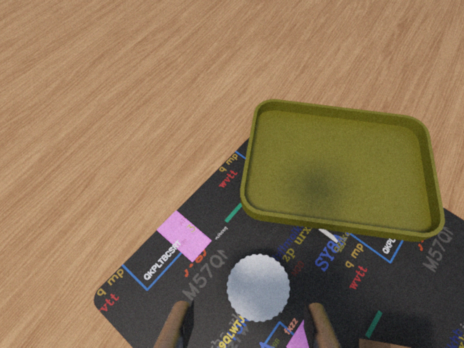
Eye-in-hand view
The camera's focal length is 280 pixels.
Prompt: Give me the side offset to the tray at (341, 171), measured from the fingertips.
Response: Roughly 0.109 meters right.

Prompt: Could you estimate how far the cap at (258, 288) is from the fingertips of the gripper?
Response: That's about 0.094 meters.

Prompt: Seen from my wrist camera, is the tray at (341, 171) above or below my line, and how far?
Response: Should be 0.061 meters up.

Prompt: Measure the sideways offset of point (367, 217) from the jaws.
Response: That's 0.130 meters right.

